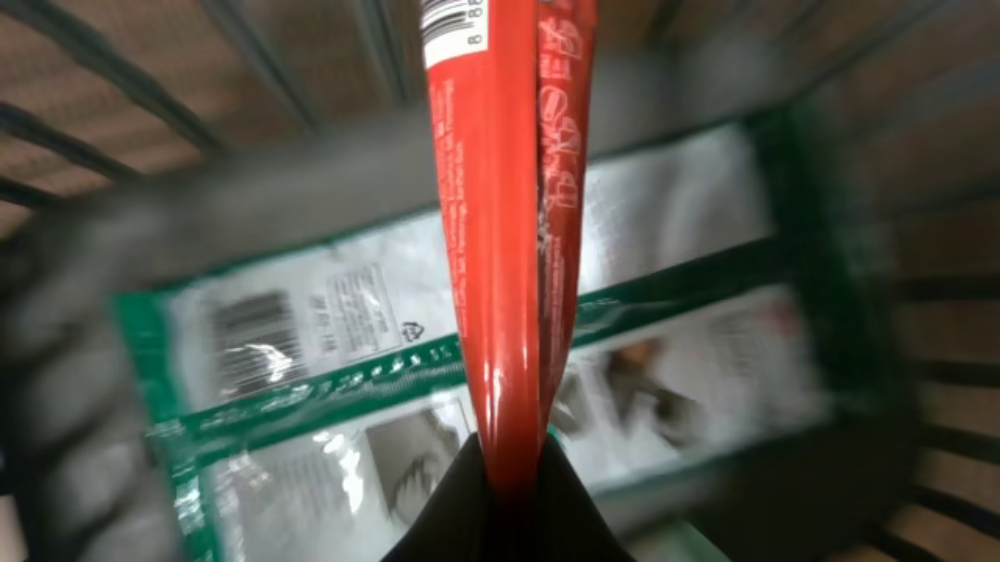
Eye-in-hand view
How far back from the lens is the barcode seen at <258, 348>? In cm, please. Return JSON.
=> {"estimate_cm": 19.4}
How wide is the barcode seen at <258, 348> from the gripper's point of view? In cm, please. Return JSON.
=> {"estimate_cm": 3.0}
